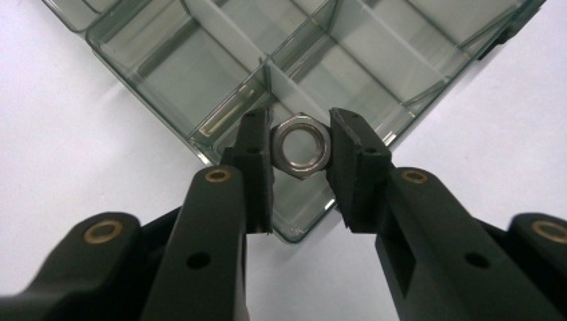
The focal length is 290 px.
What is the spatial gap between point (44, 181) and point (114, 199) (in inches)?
1.58

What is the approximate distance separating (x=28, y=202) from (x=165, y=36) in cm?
11.9

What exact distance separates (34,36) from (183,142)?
10.9cm

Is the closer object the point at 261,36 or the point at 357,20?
the point at 357,20

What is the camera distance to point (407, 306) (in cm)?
6.9

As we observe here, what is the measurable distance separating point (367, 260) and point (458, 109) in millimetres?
101

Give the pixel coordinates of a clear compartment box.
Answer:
(167, 74)

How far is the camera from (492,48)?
164 millimetres

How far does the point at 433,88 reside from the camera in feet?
0.44

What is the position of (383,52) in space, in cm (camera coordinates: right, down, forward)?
(5.1, -5.5, 14.8)

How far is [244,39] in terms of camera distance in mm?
147

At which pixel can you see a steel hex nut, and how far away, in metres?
[302, 145], 0.163 metres

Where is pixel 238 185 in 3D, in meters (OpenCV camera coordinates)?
(-0.012, 0.006, 0.075)

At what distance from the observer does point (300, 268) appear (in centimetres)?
15.9

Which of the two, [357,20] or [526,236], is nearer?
[526,236]

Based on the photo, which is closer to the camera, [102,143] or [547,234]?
[547,234]

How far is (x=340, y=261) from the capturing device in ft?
0.52

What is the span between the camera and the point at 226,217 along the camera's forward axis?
0.07 m

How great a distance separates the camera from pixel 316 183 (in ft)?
0.53
